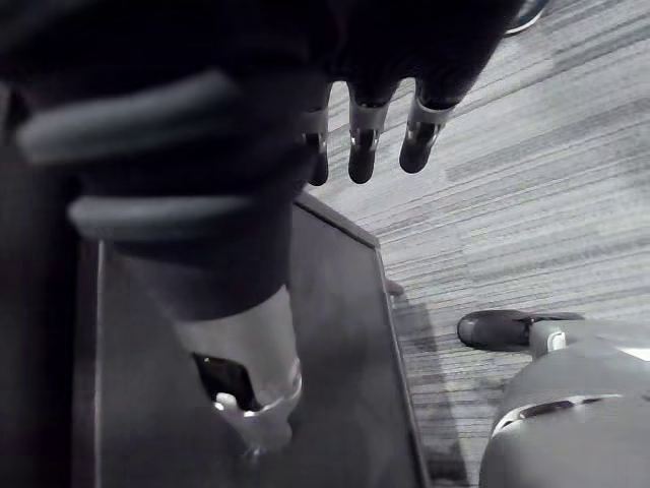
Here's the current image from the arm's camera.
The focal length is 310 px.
Prompt: If you stretched a string from the spot at pixel (144, 392) straight to the spot at pixel (125, 404), how long would it be?
Response: ~8 millimeters

Prompt: Which lies at the greater depth: the spot at pixel (414, 280) or the spot at pixel (144, 392)?
Response: the spot at pixel (414, 280)

Prompt: Depth check: is the spot at pixel (533, 178) in front of the spot at pixel (74, 456) from the camera's point of view?
Response: no

